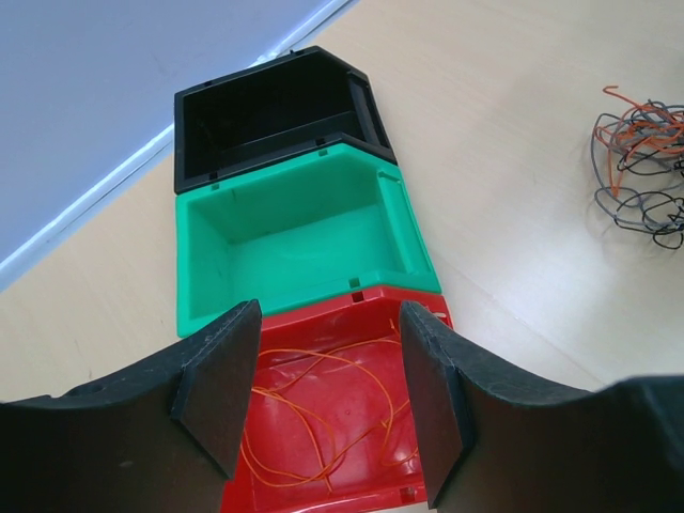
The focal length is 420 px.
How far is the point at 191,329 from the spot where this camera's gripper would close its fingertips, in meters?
0.16

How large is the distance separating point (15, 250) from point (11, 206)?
0.06 meters

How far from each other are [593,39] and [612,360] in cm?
32.5

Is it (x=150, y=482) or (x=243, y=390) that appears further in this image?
(x=243, y=390)

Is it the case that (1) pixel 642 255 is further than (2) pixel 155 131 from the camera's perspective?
No

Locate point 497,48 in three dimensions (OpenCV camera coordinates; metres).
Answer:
(0.160, -0.225, 0.436)

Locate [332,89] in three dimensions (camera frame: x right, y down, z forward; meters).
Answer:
(-0.012, -0.171, 0.411)

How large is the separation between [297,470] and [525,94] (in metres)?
0.39

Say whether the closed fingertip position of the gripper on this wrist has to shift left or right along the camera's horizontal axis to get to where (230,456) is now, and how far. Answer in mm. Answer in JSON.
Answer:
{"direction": "left", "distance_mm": 24}

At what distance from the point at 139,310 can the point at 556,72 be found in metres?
0.46

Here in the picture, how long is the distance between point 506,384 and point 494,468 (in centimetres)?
1.8

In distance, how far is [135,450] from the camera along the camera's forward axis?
0.200ft

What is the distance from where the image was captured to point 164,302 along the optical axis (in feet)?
1.26

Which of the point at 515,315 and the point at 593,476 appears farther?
the point at 515,315

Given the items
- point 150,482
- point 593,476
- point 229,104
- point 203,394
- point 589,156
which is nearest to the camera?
point 593,476

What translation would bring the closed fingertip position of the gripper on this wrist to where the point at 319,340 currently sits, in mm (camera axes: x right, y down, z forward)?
(-13, 39, 150)

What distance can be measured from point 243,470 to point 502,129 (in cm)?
36.4

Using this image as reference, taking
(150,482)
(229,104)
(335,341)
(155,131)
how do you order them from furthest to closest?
1. (155,131)
2. (229,104)
3. (335,341)
4. (150,482)

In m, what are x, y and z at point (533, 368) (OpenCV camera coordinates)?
(0.135, 0.076, 0.298)

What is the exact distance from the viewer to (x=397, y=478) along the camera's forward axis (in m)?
0.28

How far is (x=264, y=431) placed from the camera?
12.32 inches

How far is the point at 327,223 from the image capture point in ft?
1.25

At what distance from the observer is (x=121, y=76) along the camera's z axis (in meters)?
0.42

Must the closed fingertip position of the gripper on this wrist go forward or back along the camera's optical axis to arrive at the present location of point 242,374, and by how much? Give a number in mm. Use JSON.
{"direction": "back", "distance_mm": 28}

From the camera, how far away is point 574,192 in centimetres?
34.9

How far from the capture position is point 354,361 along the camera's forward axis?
0.32 m

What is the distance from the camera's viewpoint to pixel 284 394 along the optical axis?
1.056 feet
